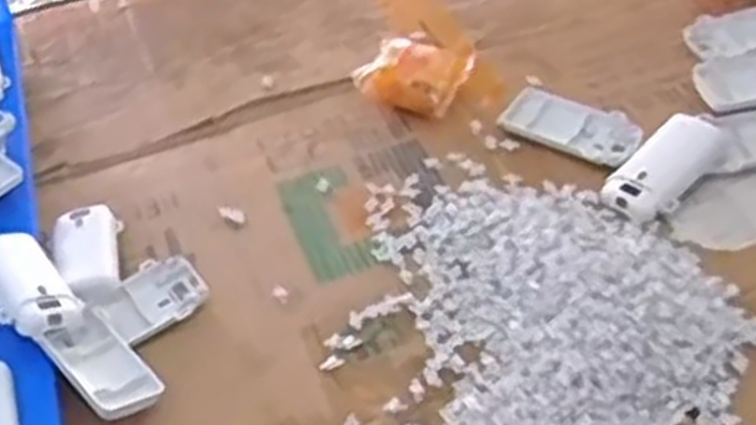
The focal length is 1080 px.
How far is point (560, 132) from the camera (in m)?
0.77
